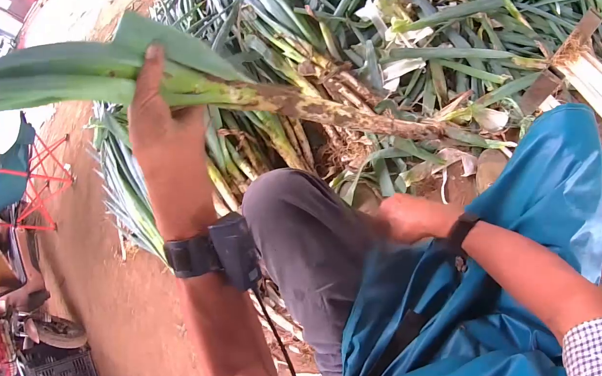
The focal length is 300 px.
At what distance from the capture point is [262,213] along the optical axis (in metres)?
0.40

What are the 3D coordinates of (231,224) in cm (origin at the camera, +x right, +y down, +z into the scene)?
(-6.0, 3.0, 25.2)

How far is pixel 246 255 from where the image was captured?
264 mm

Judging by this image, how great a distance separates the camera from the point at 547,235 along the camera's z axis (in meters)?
0.29

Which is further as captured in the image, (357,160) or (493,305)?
(357,160)

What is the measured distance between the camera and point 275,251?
0.40 meters

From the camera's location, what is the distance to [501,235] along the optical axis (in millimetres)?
298

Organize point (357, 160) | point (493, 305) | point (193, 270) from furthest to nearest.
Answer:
point (357, 160) → point (493, 305) → point (193, 270)

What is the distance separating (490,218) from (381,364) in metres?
0.27

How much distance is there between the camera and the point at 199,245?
27.0cm

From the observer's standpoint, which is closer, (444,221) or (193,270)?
(193,270)

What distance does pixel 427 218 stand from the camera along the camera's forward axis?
38.2 centimetres

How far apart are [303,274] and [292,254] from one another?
3.1cm

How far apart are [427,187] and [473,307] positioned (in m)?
0.46

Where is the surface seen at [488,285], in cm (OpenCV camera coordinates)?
(26.1, 13.7, 34.7)

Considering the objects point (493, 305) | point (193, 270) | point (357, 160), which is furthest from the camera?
point (357, 160)

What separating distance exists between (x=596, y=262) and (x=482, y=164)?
459 millimetres

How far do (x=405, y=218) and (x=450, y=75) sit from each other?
584 mm

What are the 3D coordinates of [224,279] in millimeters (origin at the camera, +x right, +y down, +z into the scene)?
(-78, 88, 283)

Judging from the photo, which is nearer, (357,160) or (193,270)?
(193,270)

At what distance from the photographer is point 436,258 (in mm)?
419

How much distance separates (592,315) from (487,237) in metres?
0.17

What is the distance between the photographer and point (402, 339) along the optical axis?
0.36 meters
